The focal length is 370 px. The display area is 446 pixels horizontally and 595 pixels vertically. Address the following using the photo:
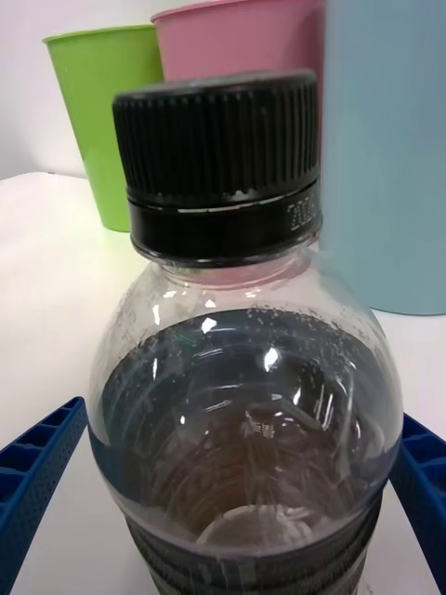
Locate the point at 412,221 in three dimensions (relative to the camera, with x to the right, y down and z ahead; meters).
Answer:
(0.131, -0.054, 0.247)

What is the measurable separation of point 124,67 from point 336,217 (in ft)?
0.87

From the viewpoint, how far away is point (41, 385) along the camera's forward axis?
263mm

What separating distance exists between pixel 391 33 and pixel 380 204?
0.321ft

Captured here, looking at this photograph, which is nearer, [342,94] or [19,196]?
[342,94]

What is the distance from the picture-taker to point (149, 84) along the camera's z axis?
0.38 metres

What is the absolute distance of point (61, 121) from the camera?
0.70 m

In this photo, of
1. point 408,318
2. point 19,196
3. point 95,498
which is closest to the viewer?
point 95,498

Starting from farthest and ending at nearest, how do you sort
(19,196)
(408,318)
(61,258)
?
(19,196) > (61,258) > (408,318)

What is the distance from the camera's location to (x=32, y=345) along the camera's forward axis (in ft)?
0.99

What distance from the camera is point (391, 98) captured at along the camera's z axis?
0.710ft

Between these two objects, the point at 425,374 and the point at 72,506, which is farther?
the point at 425,374

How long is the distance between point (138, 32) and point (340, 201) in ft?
0.88

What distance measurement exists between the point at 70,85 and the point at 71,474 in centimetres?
38.4

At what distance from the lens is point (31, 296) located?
370 mm

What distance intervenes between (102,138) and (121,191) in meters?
0.06

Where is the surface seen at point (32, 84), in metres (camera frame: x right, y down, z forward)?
(-0.361, -0.417, 0.695)

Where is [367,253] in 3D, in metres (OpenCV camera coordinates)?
(0.113, -0.036, 0.278)

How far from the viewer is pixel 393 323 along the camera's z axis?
11.12 inches

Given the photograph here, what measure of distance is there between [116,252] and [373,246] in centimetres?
29.1

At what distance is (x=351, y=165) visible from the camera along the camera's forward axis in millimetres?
258

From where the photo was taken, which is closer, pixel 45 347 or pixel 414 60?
pixel 414 60

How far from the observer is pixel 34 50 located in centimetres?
64.5
